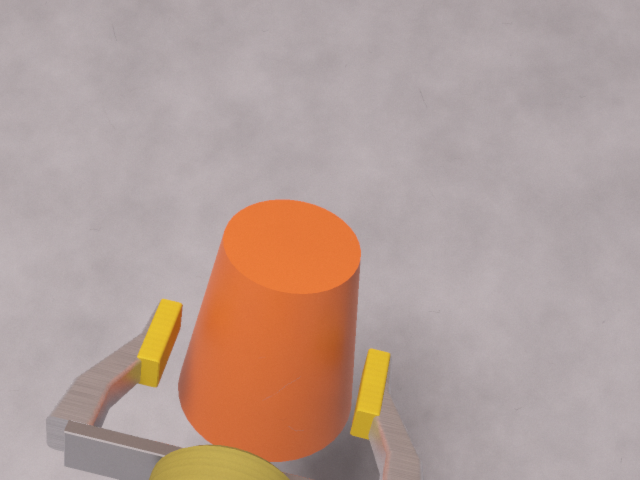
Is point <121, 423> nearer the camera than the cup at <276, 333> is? no
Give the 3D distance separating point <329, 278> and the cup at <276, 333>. ~0.030 metres
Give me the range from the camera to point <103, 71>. ~0.821 metres
